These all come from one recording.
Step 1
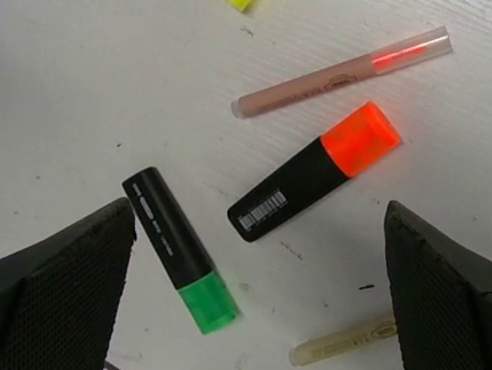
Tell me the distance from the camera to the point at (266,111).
28.9 cm
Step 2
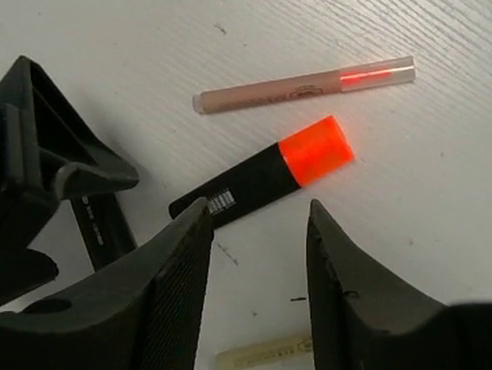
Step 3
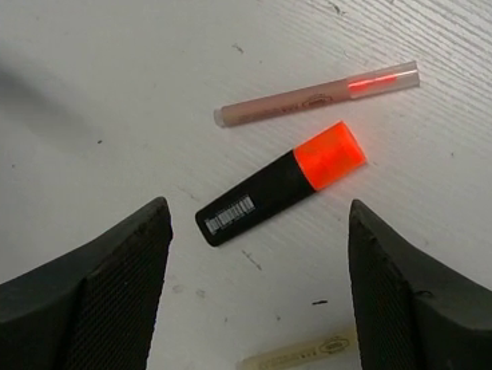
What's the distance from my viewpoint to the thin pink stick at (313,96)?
28.9 cm
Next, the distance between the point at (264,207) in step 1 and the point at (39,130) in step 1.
16.3 cm
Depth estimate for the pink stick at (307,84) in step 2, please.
27.1 cm
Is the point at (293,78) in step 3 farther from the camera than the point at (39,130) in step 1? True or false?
False
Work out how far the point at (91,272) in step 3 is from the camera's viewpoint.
9.5 cm
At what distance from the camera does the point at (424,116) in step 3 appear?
27.9 cm
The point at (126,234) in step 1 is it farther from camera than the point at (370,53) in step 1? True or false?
False
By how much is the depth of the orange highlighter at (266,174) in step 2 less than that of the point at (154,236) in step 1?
4.4 cm
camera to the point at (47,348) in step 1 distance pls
10.0 cm
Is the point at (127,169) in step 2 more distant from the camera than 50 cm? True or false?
False
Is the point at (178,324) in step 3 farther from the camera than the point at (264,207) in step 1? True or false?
True
